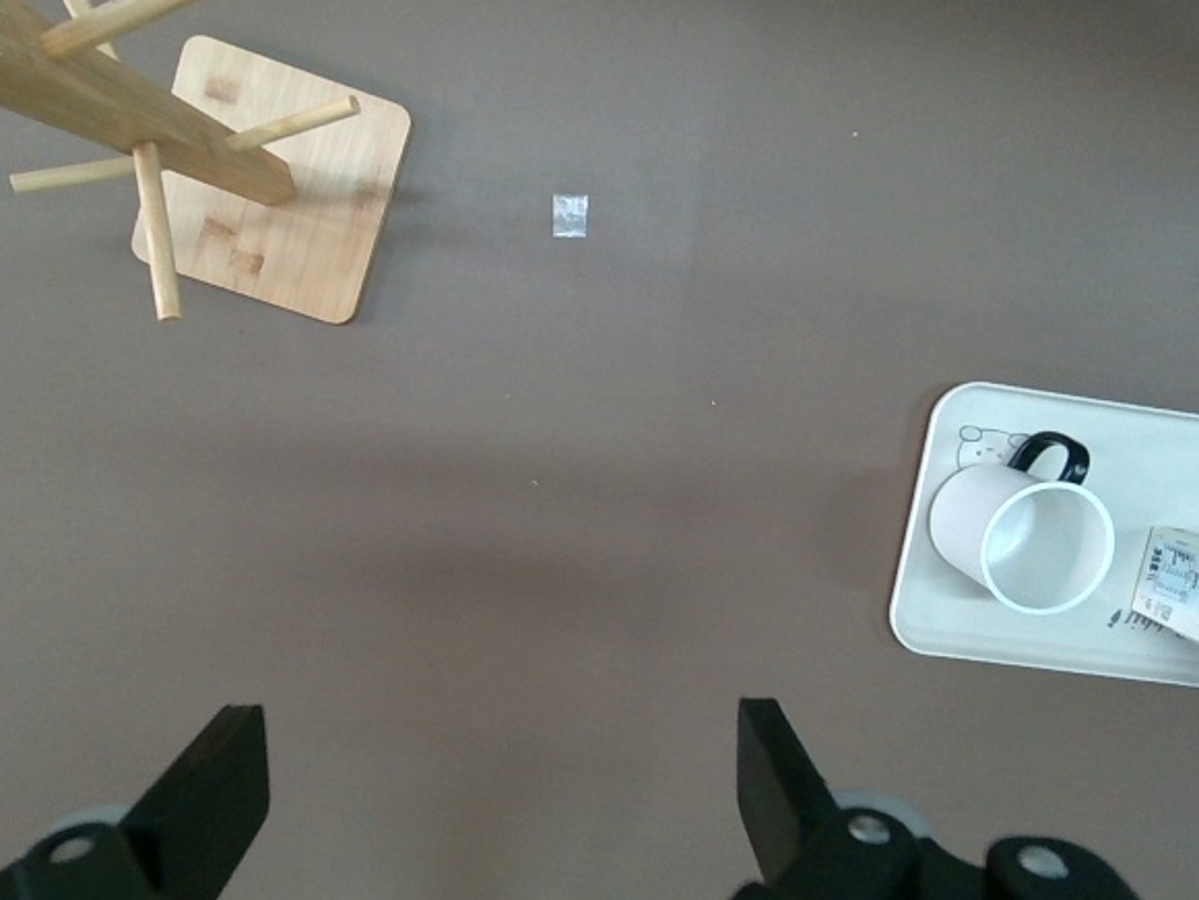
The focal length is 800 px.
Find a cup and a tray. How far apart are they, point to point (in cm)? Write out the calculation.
Cup: pixel (1030, 537), depth ~ 62.6 cm
Tray: pixel (1150, 475), depth ~ 62.7 cm
Gap in the image plane ~ 10.8 cm
Depth gap = 62.7 - 62.6 = 0.1 cm
Distance = sqrt(gap in the image plane**2 + depth gap**2) = sqrt(10.8**2 + 0.1**2) = 10.8 cm
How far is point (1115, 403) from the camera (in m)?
0.617
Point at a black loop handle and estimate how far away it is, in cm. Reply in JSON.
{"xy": [1076, 455], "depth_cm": 56.1}
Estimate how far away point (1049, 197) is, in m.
0.591
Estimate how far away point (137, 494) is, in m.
0.590
